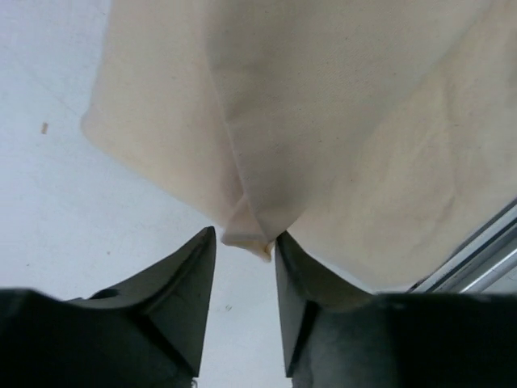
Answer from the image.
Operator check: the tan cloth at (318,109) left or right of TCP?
The tan cloth at (318,109)? right.
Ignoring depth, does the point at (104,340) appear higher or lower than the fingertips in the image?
The point at (104,340) is lower in the image.
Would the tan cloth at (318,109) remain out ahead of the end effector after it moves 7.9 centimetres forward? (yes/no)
no
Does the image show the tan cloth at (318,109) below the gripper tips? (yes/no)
No.
